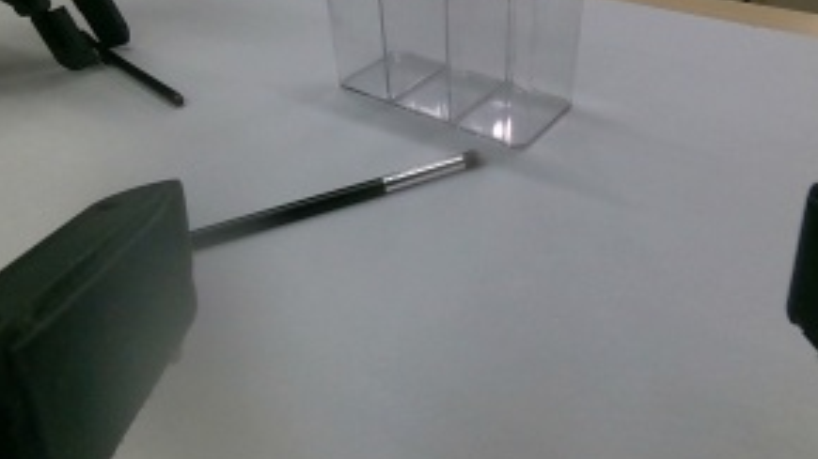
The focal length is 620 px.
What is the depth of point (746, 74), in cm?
35.5
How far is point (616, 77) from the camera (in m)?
0.357
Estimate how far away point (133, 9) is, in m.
0.481
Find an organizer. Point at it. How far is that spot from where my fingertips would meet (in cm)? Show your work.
Where the fingertips would meet: at (482, 194), depth ≈ 11.2 cm
Organizer: at (458, 15), depth ≈ 28.0 cm
Forward = object depth - fingertip depth = 28.0 - 11.2 = 16.8 cm
Right of the fingertips ≈ 0.2 cm
Down from the fingertips ≈ -7.2 cm
Straight-line distance = sqrt(forward^2 + right^2 + down^2) = sqrt(16.8^2 + 0.2^2 + (-7.2)^2) = 18.3 cm
